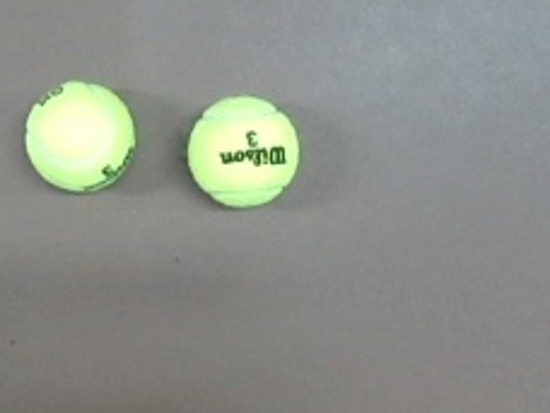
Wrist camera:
Q: Does the tennis ball at [240, 155] measure less than 0.03 m from side to side? Write 1 for yes and 0 for no.
A: 0
